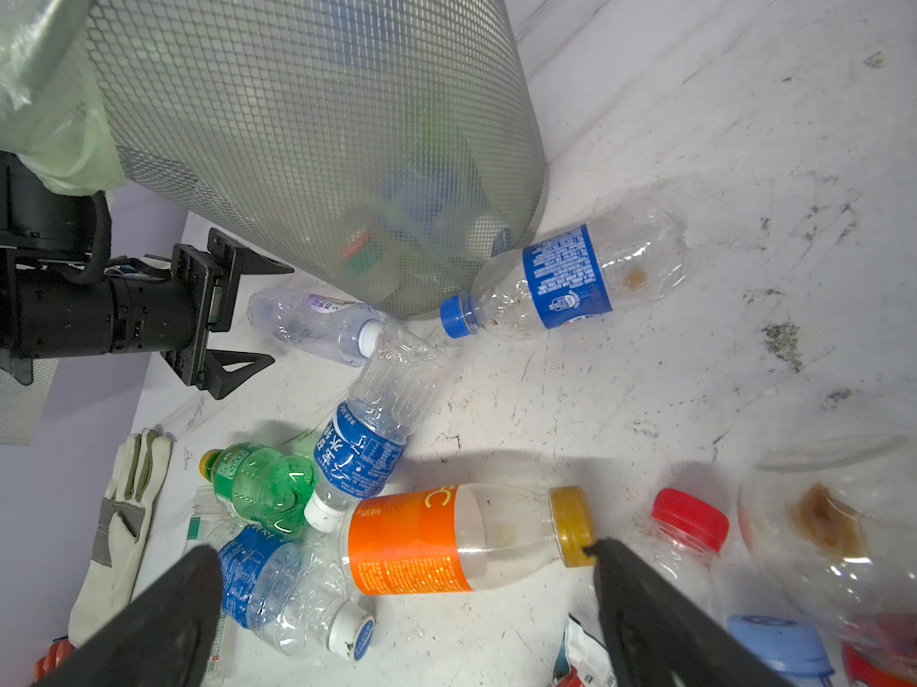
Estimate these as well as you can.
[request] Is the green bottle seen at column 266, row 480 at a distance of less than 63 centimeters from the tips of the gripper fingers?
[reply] Yep.
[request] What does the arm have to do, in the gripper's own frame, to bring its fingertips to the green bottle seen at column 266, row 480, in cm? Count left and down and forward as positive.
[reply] (11.2, 16.4, 18.6)
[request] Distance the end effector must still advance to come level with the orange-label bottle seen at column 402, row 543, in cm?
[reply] 10.2
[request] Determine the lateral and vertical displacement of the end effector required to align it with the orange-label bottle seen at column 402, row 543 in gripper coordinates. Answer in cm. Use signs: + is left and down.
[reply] (-0.3, 12.9)
